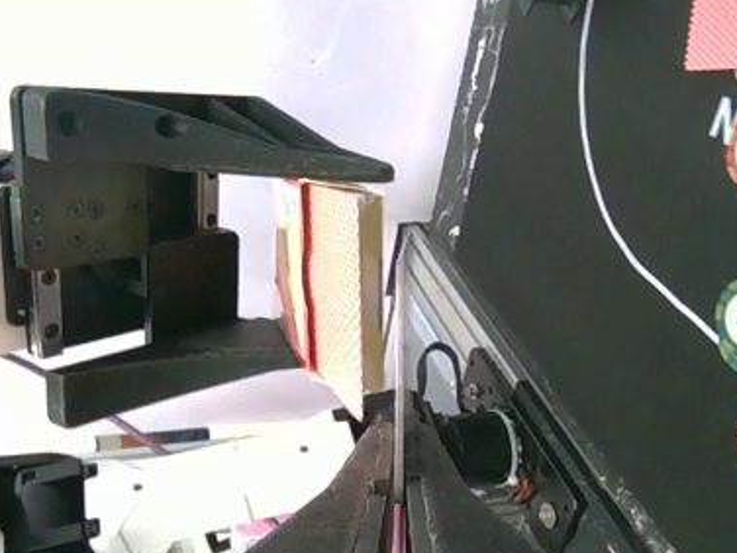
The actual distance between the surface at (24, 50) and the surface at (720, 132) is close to 21.6 in.
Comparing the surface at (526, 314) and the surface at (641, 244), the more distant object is the surface at (526, 314).
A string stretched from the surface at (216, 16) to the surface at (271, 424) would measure 19.2 in.
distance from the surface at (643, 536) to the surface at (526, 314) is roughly 7.9 in
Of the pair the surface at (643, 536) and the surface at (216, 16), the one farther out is the surface at (216, 16).
